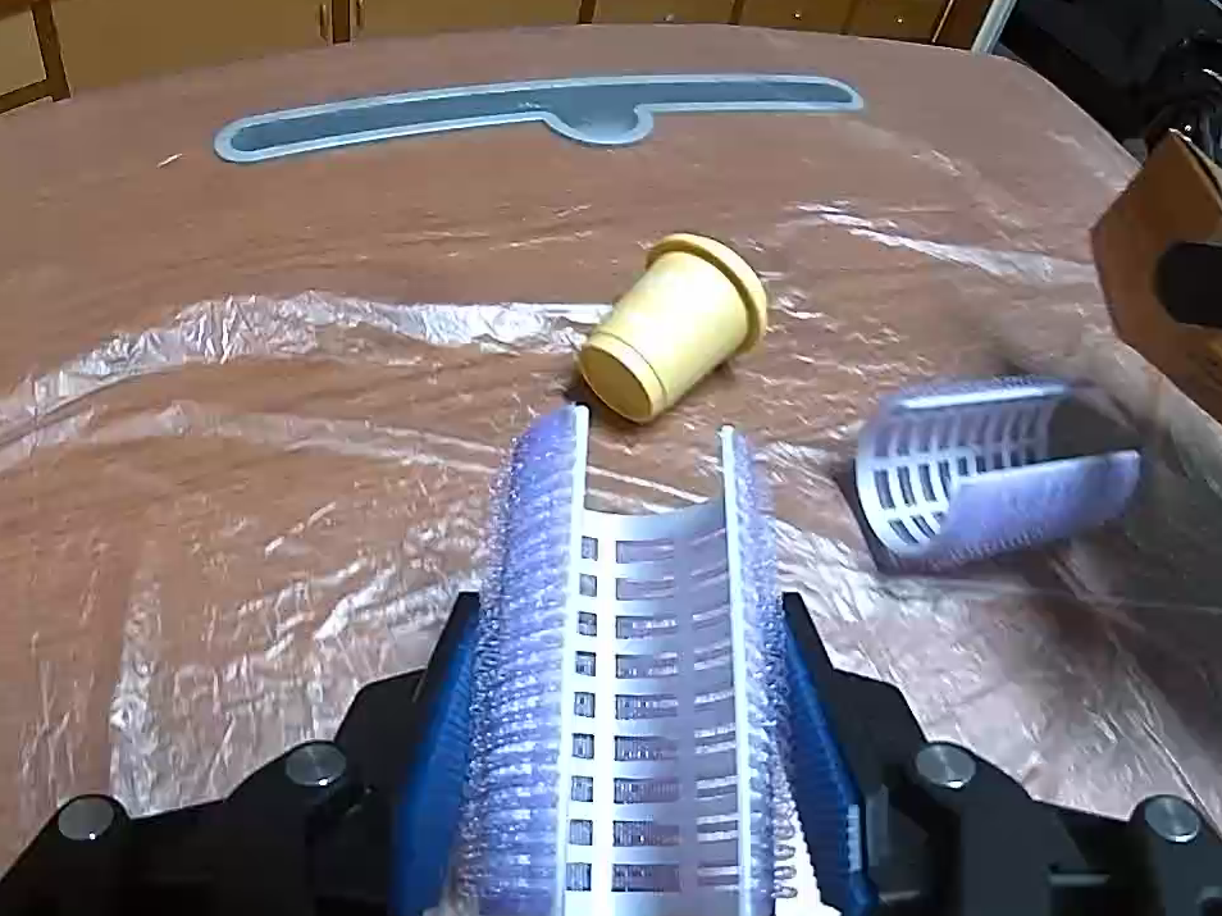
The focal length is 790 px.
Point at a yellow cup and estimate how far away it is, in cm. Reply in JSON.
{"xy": [693, 309], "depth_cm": 18.2}
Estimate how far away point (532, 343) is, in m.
0.20
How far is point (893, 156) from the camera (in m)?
0.30
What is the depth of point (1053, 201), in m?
0.32
